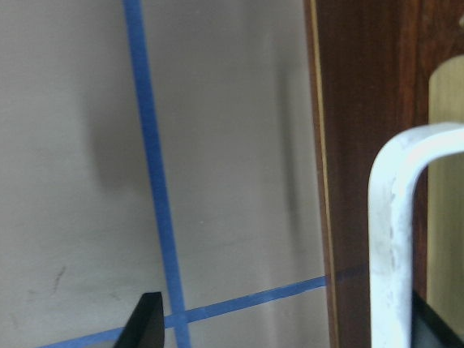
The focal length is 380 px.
How far are the tips of the gripper jaws from the white handle at (389, 244)?
A: 1 in B: 2 in C: 4 in
B: 2 in
